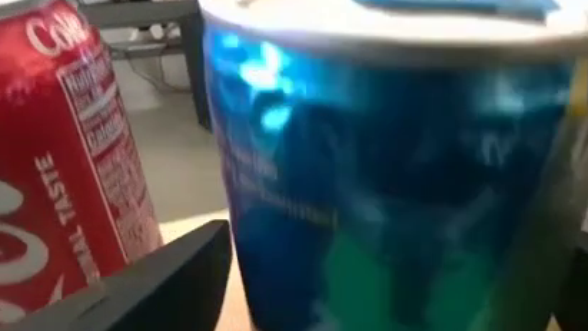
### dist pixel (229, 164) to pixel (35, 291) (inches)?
3.2 inches

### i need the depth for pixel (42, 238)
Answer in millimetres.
122 millimetres

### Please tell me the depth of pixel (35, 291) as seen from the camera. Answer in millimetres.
127 millimetres

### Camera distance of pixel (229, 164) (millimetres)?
75 millimetres

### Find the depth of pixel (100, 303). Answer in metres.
0.070 metres

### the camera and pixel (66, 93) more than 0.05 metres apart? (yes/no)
Yes

